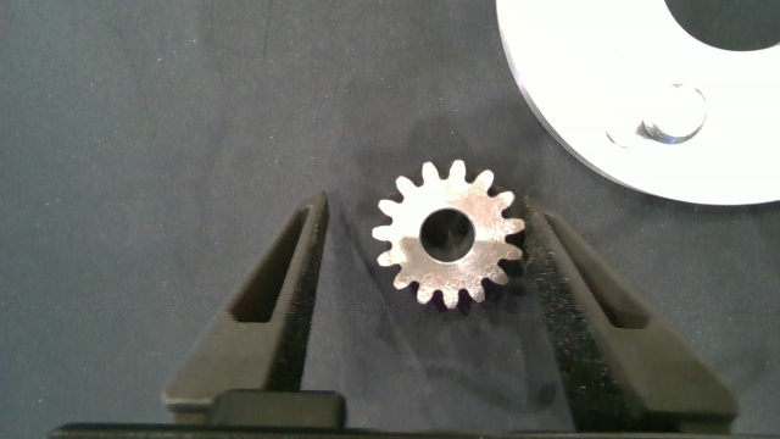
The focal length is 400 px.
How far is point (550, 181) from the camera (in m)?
0.130
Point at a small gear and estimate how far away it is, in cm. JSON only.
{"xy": [447, 231], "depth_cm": 13.4}
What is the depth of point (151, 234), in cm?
14.6
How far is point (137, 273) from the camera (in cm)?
14.9
